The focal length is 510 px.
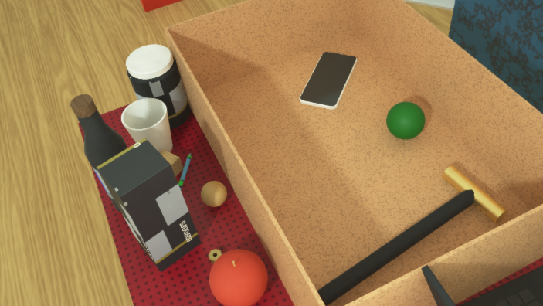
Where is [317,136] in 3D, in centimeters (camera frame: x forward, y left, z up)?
(93.1, -8.5, 3.0)

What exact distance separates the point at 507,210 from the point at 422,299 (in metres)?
0.235

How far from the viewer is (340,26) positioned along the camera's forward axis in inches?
42.52

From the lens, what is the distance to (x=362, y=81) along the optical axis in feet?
3.329

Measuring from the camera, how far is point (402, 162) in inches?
34.33

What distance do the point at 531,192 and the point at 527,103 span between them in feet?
0.485

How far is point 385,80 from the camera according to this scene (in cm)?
101.0

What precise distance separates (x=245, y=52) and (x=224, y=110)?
126 millimetres

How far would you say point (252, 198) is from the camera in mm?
702

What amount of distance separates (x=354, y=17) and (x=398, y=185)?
417 millimetres

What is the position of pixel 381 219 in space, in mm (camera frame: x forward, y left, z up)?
(803, -173, -104)

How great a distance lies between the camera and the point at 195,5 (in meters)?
2.531

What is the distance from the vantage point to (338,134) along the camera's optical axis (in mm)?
929

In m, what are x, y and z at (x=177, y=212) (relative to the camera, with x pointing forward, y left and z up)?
(0.728, 0.133, -0.085)

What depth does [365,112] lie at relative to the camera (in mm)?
958

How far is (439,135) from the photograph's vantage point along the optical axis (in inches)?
35.56
